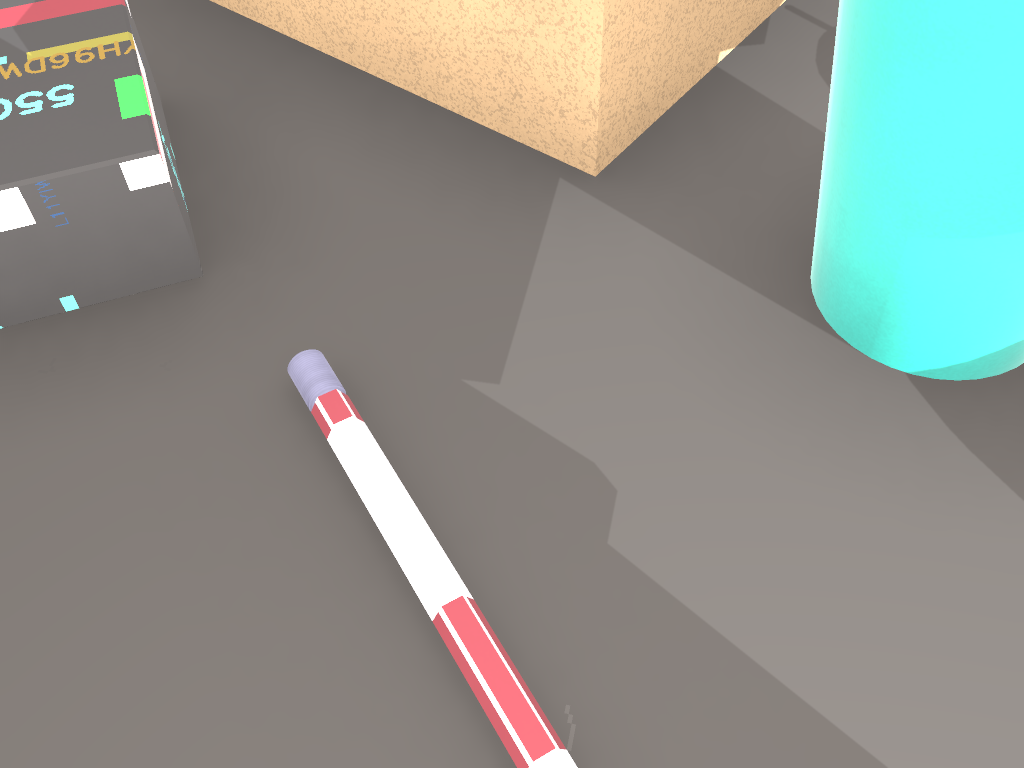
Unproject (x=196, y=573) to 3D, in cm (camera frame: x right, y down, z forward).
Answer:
(-6.0, 3.6, 19.3)

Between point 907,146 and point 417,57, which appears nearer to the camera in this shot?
point 907,146

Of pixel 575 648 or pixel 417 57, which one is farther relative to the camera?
pixel 417 57

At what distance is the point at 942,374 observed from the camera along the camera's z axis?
21.6cm

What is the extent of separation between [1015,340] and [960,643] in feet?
0.212

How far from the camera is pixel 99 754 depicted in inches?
6.75

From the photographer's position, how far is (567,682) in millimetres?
177

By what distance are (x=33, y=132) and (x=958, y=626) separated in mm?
210

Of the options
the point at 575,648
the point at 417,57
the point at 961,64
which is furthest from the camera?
the point at 417,57

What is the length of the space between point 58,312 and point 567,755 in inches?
6.06

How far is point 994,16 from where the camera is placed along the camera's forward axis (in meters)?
0.149

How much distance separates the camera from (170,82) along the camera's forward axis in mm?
294

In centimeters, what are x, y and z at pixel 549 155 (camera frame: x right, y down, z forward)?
(1.0, -6.0, 26.7)

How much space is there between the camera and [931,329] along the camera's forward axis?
20.6cm

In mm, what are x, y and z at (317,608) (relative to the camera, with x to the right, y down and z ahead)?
(-36, 41, 187)

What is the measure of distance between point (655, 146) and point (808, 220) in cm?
4.6

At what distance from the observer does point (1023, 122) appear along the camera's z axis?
6.28 inches

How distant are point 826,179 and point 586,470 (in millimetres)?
77

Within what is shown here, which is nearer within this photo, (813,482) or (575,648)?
(575,648)

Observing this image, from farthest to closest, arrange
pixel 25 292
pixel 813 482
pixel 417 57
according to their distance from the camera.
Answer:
pixel 417 57
pixel 25 292
pixel 813 482

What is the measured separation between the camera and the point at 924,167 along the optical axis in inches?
6.95

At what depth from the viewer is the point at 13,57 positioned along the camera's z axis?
0.237 meters

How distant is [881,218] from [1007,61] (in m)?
0.044
